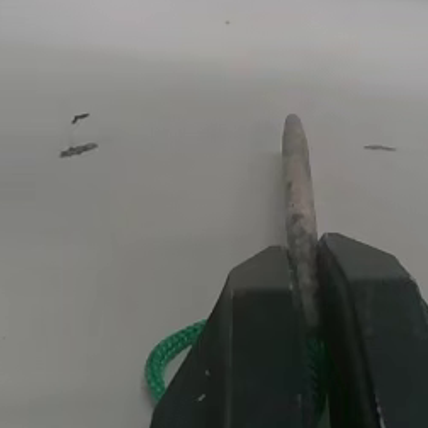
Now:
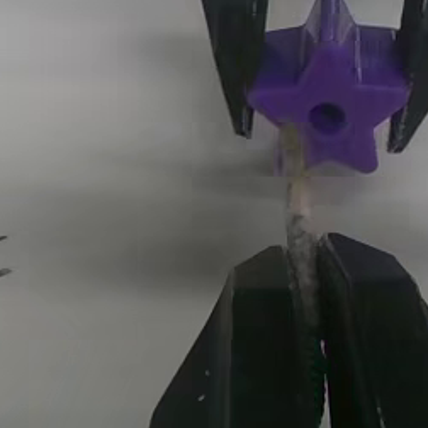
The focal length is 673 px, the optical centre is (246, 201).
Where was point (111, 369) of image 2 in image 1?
[206, 229]
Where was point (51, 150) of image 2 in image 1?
[124, 35]
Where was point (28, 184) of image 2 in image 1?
[105, 66]
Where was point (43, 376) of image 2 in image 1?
[141, 235]
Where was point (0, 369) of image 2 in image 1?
[99, 230]
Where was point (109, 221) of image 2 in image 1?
[189, 99]
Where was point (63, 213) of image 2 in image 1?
[143, 91]
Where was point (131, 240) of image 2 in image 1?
[213, 115]
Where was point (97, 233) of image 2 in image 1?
[179, 109]
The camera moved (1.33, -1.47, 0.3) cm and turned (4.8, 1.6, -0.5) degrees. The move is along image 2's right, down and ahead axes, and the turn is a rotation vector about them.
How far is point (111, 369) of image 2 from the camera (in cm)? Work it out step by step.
In image 1: (206, 229)
Lens distortion: small
With the camera's turn undone = (206, 229) rotated by (-4.8, -1.6, 0.5) degrees = (186, 285)
Parallax in y = 285 - 369 = -84 px
Pixels from centre = 285 - 201 = 84 px
Depth = (focal length · move down - pixels from centre · move ahead) / parallax = (673 · (-1.47) - 84 · 0.3) / (-84) = (-989.31 - 25.2) / (-84) = -1014.51 / (-84) = 12.1 cm
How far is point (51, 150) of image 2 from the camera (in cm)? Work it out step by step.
In image 1: (124, 35)
Lens distortion: small
With the camera's turn undone = (124, 35) rotated by (-4.8, -1.6, 0.5) degrees = (108, 92)
Parallax in y = 92 - 150 = -58 px
Pixels from centre = 92 - 201 = -109 px
Depth = (focal length · move down - pixels from centre · move ahead) / parallax = (673 · (-1.47) - (-109) · 0.3) / (-58) = (-989.31 - (-32.7)) / (-58) = -956.61 / (-58) = 16.5 cm
